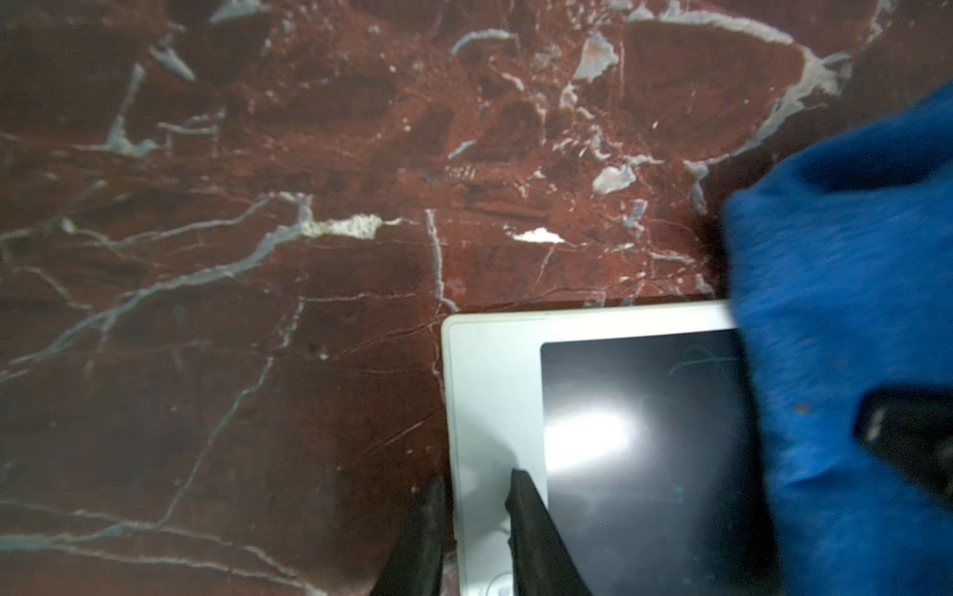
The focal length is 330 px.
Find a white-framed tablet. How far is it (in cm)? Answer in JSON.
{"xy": [514, 356], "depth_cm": 9.5}
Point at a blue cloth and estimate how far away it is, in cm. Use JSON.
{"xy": [839, 234], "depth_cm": 8.0}
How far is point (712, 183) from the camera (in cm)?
10.2
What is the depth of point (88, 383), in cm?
8.4
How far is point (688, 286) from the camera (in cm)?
10.3
